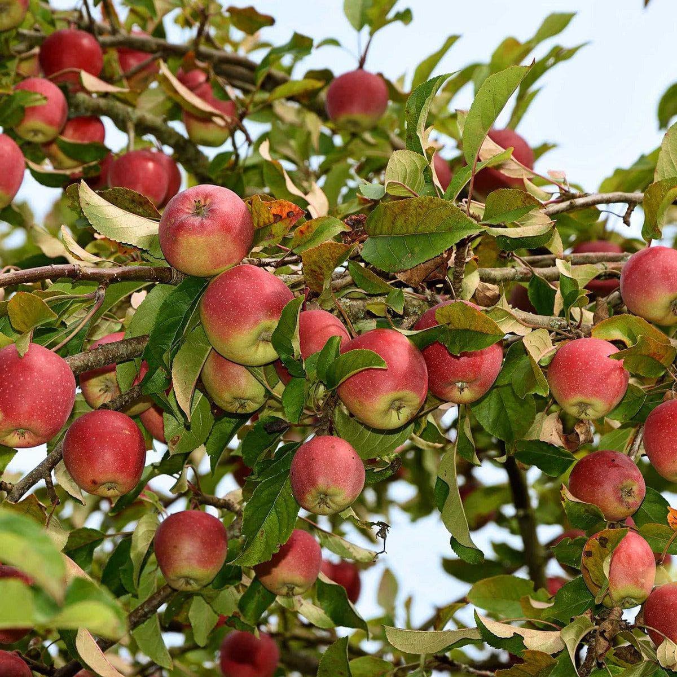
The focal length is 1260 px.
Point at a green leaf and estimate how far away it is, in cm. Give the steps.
Location: (413, 232)
Edge pixels: (363, 246), (469, 217)
Span in pixels = √((469 − 363)² + (246 − 217)²) = 110 px
Physical span ≈ 7.8 cm
Depth = focal length × physical span ÷ span in pixels = 1260 × 7.8 ÷ 110 = 89.3 cm
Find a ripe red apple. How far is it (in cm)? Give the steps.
Location: (458, 366)
Edge pixels: (417, 322), (484, 392)
Span in pixels = √((484 − 417)² + (392 − 322)²) = 97 px
Physical span ≈ 7.1 cm
Depth = focal length × physical span ÷ span in pixels = 1260 × 7.1 ÷ 97 = 92.2 cm
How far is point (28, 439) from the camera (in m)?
0.913
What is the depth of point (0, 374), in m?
0.889
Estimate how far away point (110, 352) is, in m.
0.952
